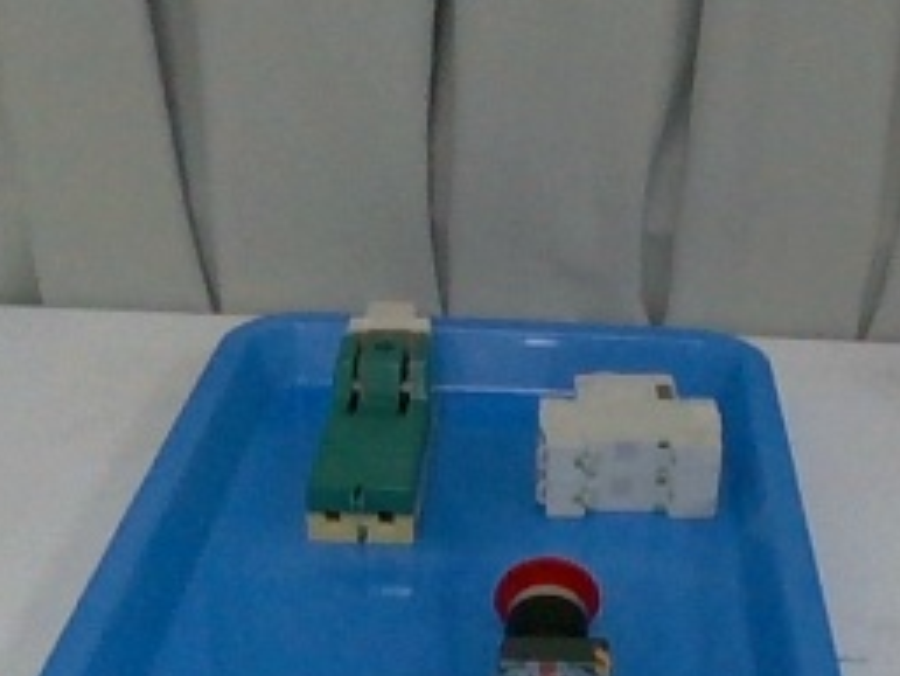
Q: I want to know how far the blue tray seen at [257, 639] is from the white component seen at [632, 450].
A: 0.171 m.
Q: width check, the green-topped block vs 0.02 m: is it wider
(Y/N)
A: Y.
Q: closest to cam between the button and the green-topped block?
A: The button.
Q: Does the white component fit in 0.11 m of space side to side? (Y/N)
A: Y.
